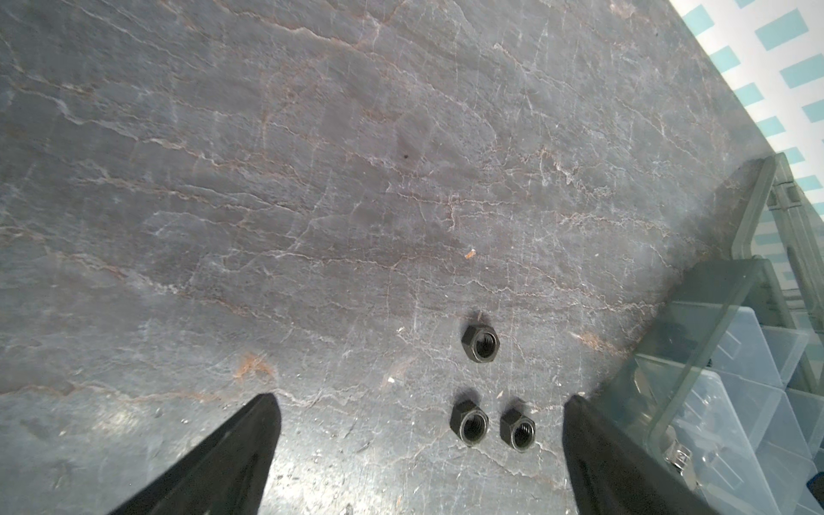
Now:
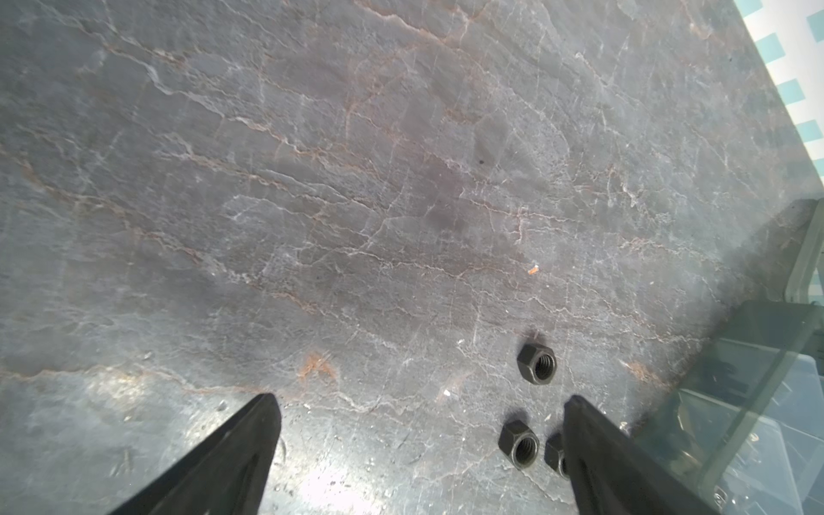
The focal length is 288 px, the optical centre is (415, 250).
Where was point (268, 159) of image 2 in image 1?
[186, 174]
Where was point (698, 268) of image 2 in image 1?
[645, 236]
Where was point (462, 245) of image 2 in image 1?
[393, 237]
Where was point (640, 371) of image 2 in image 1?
[594, 341]
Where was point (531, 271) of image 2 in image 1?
[467, 255]
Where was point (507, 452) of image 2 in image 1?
[456, 431]
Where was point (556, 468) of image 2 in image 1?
[510, 442]
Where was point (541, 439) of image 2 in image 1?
[494, 416]
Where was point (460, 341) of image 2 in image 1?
[400, 329]
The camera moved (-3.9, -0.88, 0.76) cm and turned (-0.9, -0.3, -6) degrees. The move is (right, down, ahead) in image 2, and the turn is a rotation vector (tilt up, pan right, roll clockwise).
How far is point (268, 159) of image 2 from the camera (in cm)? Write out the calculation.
In image 1: (186, 174)
Lens distortion: small
With the camera's turn undone = (186, 174) rotated by (0.9, 0.3, 6) degrees = (197, 146)
Disparity in x = 197 − 268 = -71 px
Pixels from centre = 197 − 415 = -218 px
Depth = (focal length × move right − pixels from centre × move ahead) / disparity = (288 × (-3.9) − (-218) × 0.76) / (-71) = (-1123.2 − (-165.68)) / (-71) = -957.52 / (-71) = 13.5 cm
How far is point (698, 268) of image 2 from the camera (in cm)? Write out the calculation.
In image 1: (645, 236)
Lens distortion: small
With the camera's turn undone = (645, 236) rotated by (0.9, 0.3, 6) degrees = (648, 256)
Disparity in x = 648 − 698 = -50 px
Pixels from centre = 648 − 415 = 233 px
Depth = (focal length × move right − pixels from centre × move ahead) / disparity = (288 × (-3.9) − 233 × 0.76) / (-50) = (-1123.2 − 177.08) / (-50) = -1300.28 / (-50) = 26.0 cm
